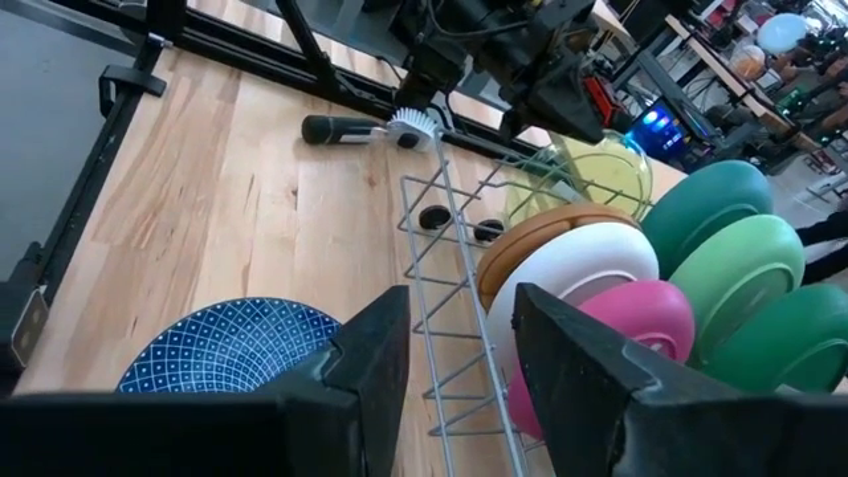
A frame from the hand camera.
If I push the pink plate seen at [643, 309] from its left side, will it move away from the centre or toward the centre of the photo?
away from the centre
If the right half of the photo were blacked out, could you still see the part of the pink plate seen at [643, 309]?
no
